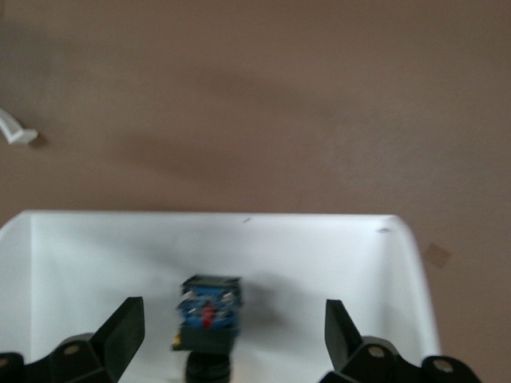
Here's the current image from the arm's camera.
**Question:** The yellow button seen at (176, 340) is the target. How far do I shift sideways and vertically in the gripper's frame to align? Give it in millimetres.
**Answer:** left 39 mm and down 34 mm

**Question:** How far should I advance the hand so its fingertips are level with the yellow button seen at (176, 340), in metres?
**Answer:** approx. 0.021 m

